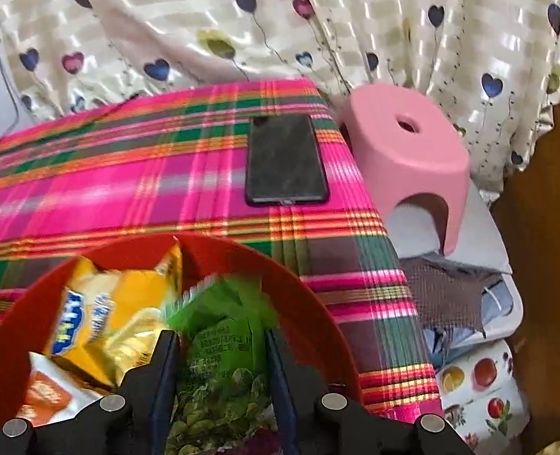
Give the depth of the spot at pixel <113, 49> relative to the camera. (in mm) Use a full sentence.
Relative to the camera, the spot at pixel <113, 49> sits at a depth of 528mm.
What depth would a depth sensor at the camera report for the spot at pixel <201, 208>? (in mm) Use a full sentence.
From the lens, the spot at pixel <201, 208> is about 291mm away.
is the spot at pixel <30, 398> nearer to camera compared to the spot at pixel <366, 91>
yes
